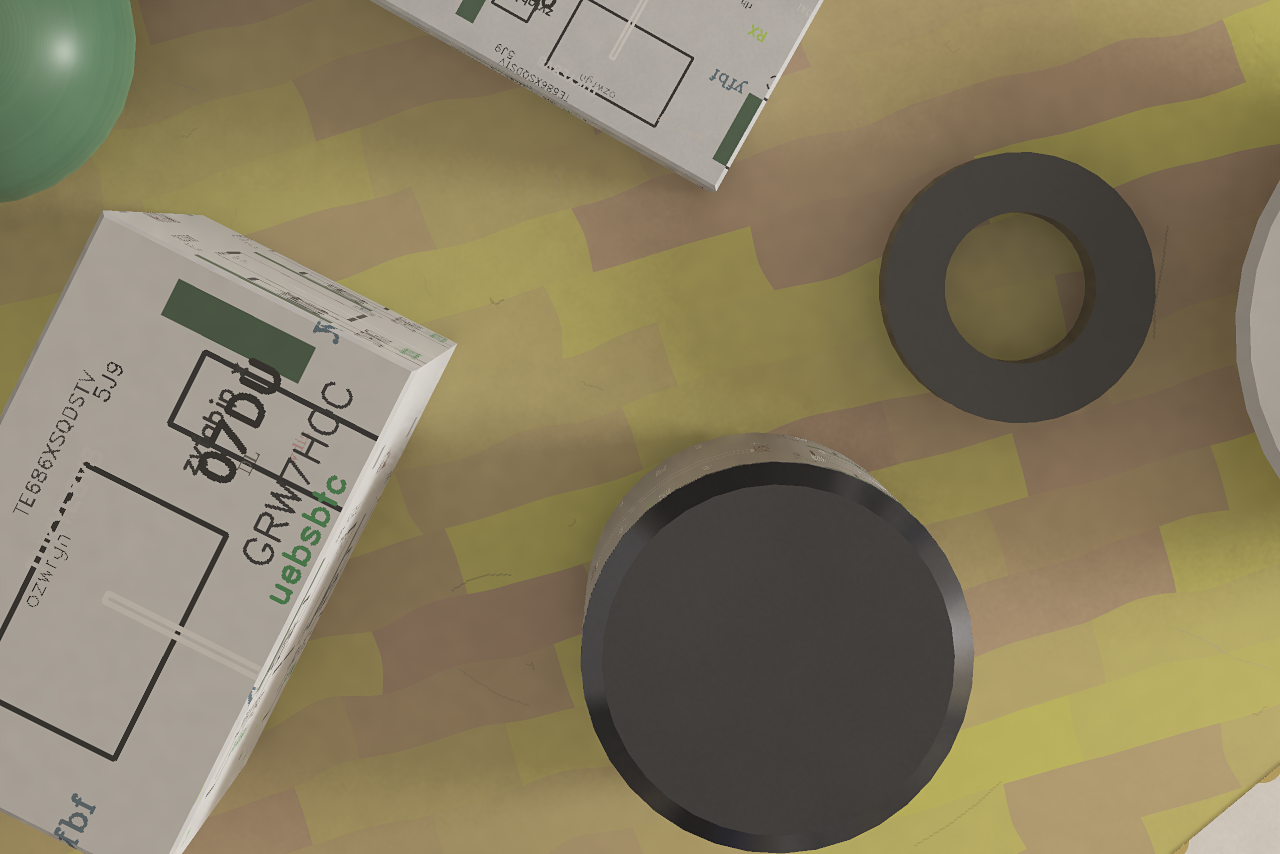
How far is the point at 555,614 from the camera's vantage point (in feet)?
2.613

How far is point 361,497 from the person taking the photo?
68.0cm

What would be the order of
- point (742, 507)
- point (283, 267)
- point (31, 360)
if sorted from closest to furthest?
point (31, 360) < point (742, 507) < point (283, 267)

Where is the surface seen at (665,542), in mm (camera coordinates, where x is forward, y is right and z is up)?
(685, 5, -22)

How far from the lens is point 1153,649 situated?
79.7cm

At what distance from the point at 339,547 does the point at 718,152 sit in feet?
0.395

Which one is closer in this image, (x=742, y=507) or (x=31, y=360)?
(x=31, y=360)

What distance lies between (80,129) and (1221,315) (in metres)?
0.247

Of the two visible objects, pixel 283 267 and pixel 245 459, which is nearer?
pixel 245 459

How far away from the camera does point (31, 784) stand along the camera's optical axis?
64.2 centimetres

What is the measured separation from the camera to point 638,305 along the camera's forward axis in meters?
0.793

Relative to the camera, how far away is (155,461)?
64.0cm

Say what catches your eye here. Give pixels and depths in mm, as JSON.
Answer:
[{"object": "can", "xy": [772, 645], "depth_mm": 686}]

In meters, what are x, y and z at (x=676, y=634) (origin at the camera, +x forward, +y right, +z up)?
(0.686, 0.007, -0.039)

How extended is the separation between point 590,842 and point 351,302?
137mm

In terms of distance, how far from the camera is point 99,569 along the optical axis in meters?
0.640

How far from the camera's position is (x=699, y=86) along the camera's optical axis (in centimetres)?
75.1
